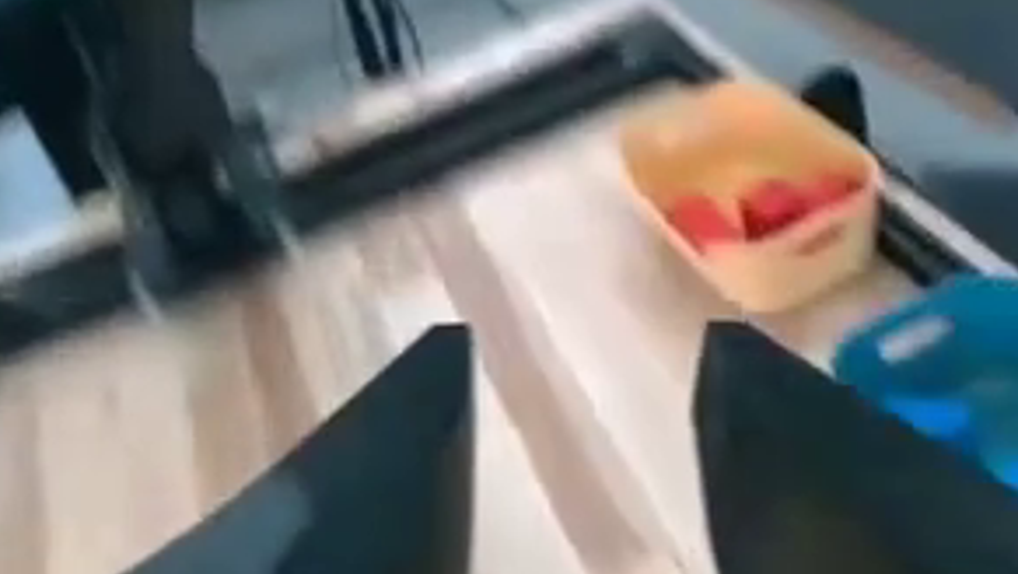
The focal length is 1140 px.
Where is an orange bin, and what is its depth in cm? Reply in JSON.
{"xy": [725, 141], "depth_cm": 72.5}
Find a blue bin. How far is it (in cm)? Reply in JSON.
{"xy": [991, 348], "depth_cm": 52.4}
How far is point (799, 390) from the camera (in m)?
0.09
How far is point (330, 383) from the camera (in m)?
0.68
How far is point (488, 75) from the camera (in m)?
0.92
